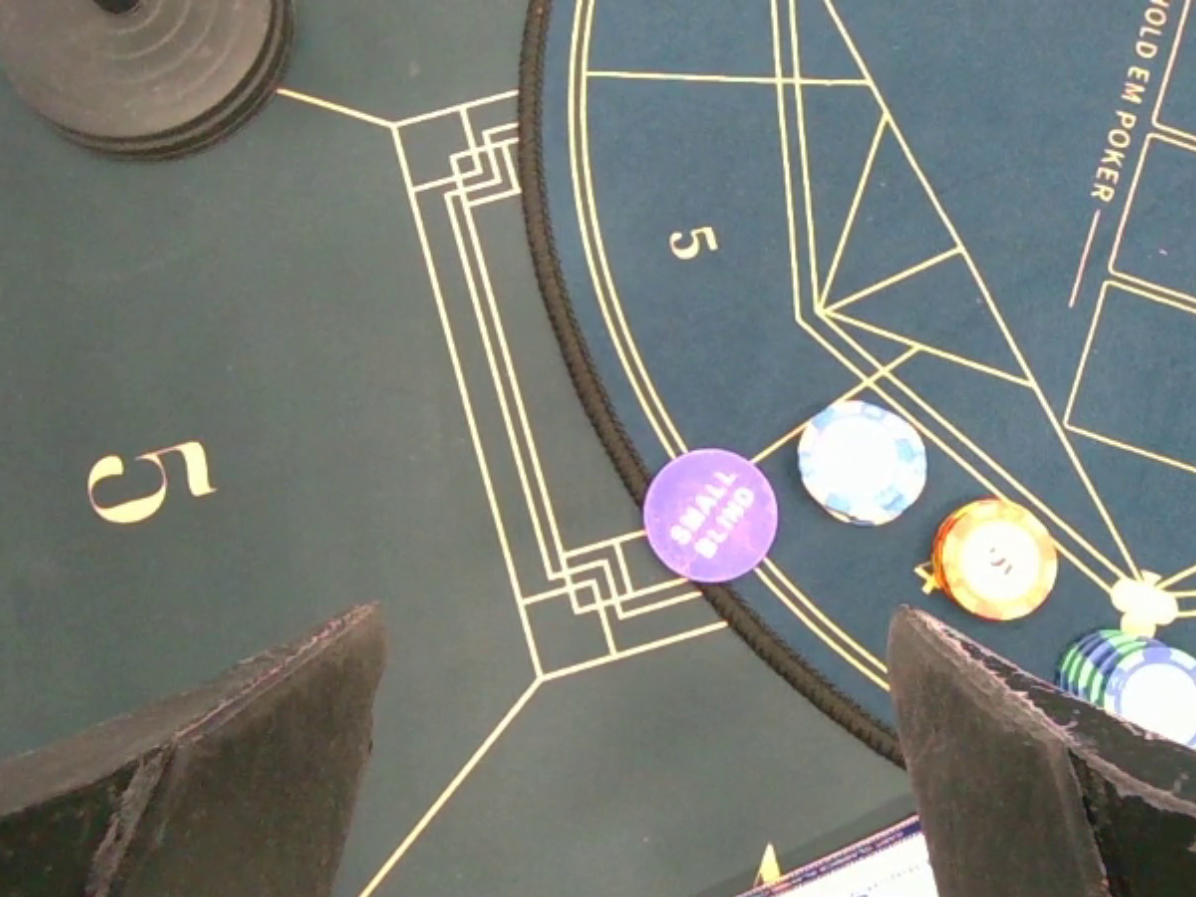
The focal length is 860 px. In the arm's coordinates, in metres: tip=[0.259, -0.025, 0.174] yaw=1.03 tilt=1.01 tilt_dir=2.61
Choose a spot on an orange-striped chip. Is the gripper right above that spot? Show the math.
Orange-striped chip: at (993, 549)
Spot straight below the gripper: (658, 628)
Gap right in the image ≈ 0.115 m
Gap up in the image ≈ 0.027 m
Image right, in the arm's axes = (cos(yaw), sin(yaw)) = (cos(1.03), sin(1.03)) = (0.515, 0.857)
Image up, in the arm's axes = (-sin(yaw), cos(yaw)) = (-0.857, 0.515)
Move = gap right × image right + gap up × image up = 0.115 × (0.515, 0.857) + 0.027 × (-0.857, 0.515) = (0.036, 0.112) m
Goal = tip + move = (0.259, -0.025) + (0.036, 0.112) = (0.295, 0.087) m
Length of the move = √(0.036² + 0.112²) = 0.118 m
Lined up (within 0.02 m)? 0.118 ≥ 0.02, so no
